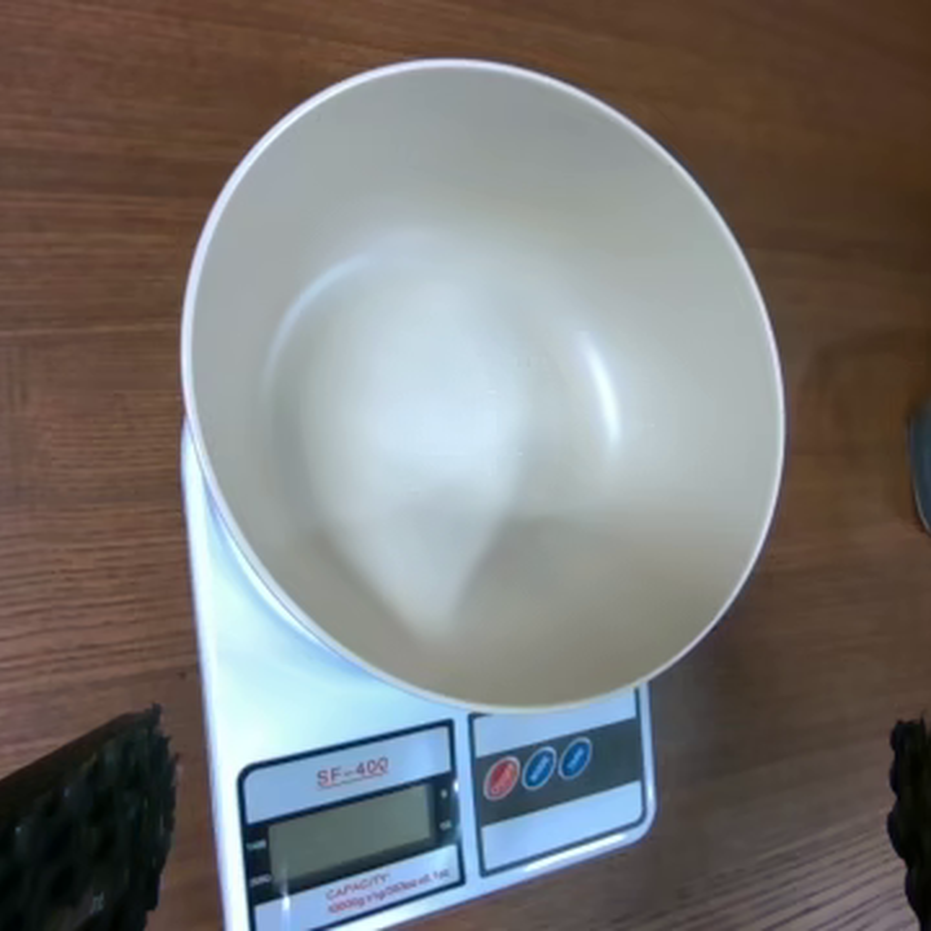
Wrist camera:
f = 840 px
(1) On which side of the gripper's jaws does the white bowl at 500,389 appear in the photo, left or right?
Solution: left
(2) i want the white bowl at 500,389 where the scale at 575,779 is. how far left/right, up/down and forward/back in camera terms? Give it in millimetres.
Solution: 25 millimetres to the right; 136 millimetres down; 18 millimetres forward
